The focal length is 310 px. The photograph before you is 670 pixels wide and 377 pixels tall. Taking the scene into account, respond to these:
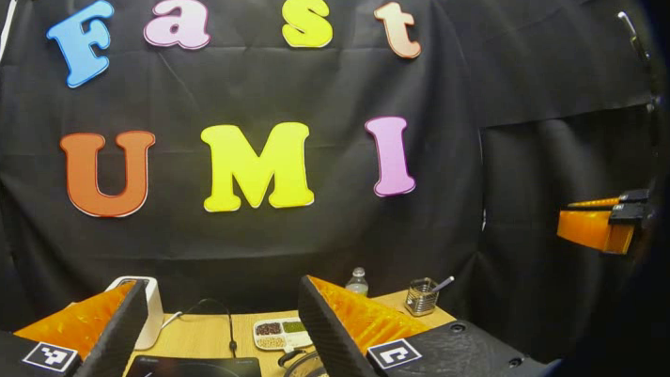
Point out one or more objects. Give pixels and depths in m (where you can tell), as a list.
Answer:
- bottle (355, 281): 0.710 m
- white toaster (154, 307)

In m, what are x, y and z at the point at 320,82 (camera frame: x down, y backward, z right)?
(-0.375, -0.899, -0.029)

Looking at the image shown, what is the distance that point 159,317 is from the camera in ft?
2.025

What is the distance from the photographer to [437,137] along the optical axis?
1067 millimetres

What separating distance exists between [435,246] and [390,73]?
2.324ft

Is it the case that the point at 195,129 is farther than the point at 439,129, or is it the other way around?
the point at 439,129

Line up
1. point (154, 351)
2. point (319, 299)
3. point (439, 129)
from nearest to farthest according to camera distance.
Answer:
point (319, 299) < point (154, 351) < point (439, 129)

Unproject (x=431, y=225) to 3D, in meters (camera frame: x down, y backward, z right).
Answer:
(0.154, -1.063, 0.363)

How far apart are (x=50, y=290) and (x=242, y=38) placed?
1.140 m

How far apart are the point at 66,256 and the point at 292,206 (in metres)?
0.721

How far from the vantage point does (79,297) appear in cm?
62.8

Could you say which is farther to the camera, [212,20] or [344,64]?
[344,64]

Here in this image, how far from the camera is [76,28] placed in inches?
22.18

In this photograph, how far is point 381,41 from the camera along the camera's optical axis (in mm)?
974

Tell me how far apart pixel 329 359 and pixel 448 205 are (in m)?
1.058

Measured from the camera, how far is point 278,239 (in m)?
0.865

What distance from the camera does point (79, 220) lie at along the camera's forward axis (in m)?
0.622

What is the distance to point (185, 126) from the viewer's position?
739 millimetres
